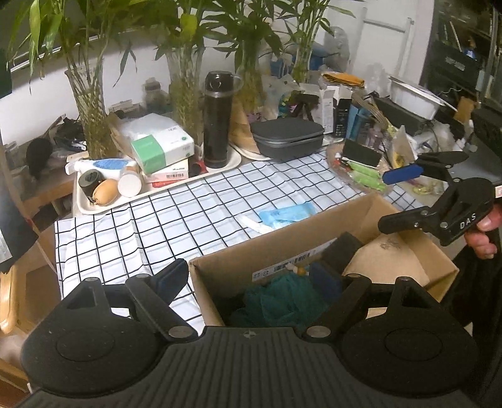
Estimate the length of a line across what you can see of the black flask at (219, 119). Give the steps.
True size ≈ 6.2 cm
Edge pixels: (203, 119), (230, 120)
Size in pixels = sqrt((230 - 203)^2 + (120 - 119)^2) = 27 px
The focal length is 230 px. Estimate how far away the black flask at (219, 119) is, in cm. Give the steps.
Depth = focal length * true size / size in pixels = 230 * 6.2 / 27 = 52.8 cm
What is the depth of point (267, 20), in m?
0.579
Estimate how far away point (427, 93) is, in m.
0.563
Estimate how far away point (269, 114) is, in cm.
79.8
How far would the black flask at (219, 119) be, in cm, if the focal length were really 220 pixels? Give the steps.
Depth = focal length * true size / size in pixels = 220 * 6.2 / 27 = 50.5 cm
